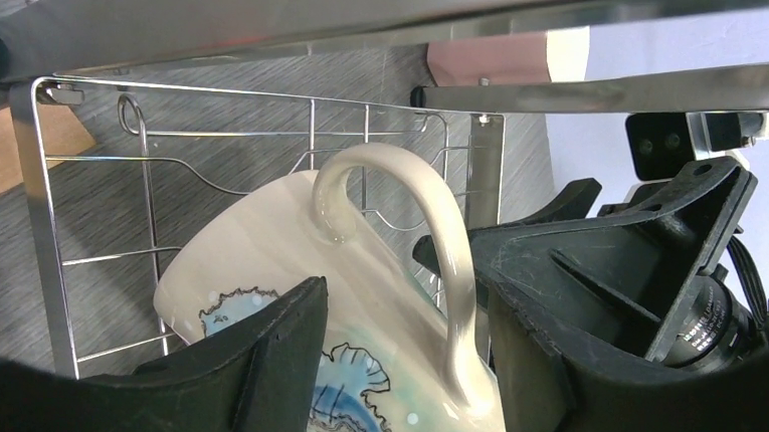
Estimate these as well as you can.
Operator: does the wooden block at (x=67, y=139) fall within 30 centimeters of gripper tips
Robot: yes
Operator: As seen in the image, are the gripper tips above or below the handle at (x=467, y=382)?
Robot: above
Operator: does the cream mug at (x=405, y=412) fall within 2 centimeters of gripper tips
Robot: no
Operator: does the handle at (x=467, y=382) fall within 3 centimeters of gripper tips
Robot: no
